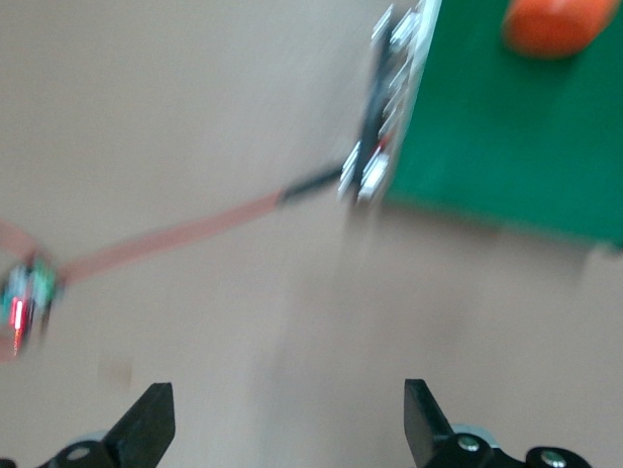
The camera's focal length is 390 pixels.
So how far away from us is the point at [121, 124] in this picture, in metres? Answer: 0.311 m
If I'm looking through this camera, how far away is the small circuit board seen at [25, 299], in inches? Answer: 12.4 in
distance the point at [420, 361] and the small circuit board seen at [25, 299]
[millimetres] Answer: 321 mm
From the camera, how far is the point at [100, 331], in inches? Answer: 12.6 in
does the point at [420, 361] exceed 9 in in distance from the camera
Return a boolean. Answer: true
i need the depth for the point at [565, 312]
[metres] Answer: 0.300 m
